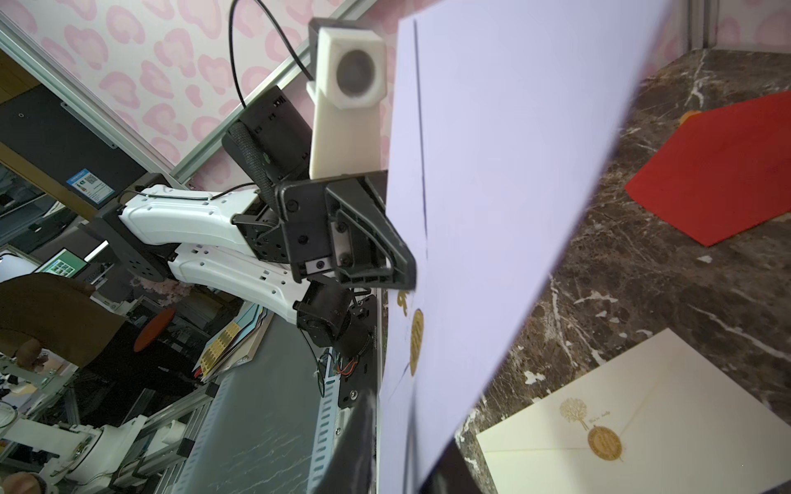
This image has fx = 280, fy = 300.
Question: Swiping the gold seal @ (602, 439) toward the gripper: left or right, from the camera's view?
Answer: left

Question: Would shifting the gripper to the right, as the camera sees it, shrink its sideways misalignment with the envelope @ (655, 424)?
Answer: yes

Question: Would a gripper starting at the right edge of the image have less or more risk of hitting the envelope than one at the left edge?
Answer: more

